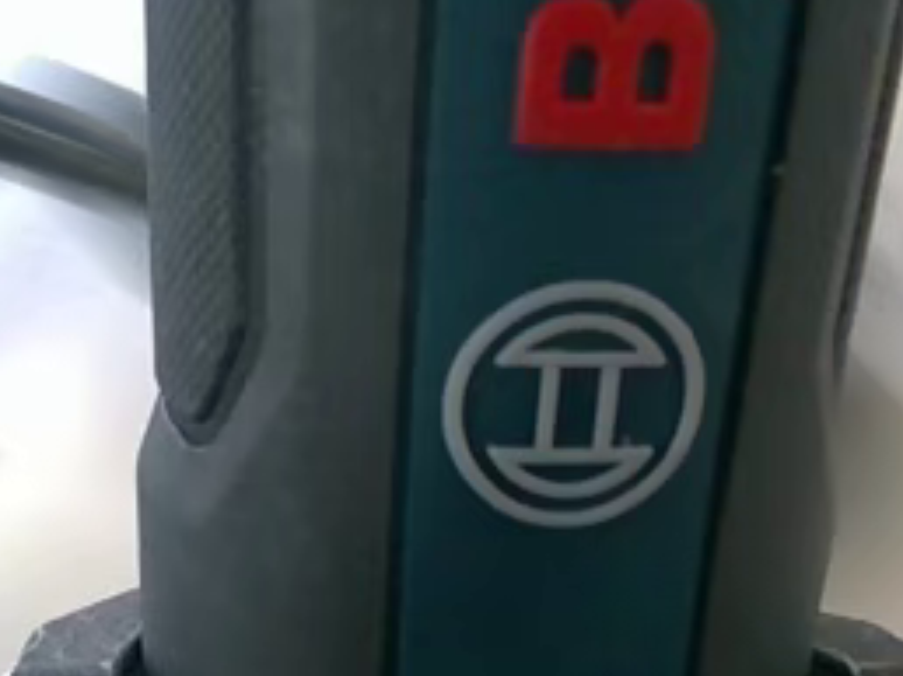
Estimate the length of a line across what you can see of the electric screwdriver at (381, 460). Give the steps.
True size ≈ 3.3 cm
Opposite edges: (141, 460), (824, 460)
Apparent size = 824 - 141 = 683 px
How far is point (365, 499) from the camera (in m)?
0.061
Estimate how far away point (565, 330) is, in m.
0.058
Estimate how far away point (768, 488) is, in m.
0.063
